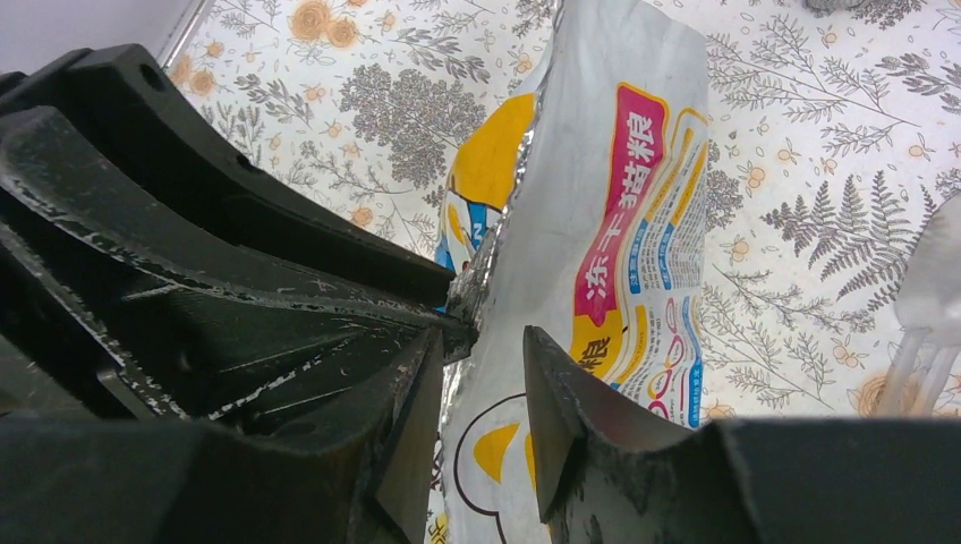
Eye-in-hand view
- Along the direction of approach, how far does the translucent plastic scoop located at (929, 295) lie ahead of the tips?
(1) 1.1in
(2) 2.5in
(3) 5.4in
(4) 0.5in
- 3
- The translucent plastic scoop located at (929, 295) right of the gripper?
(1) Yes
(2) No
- 1
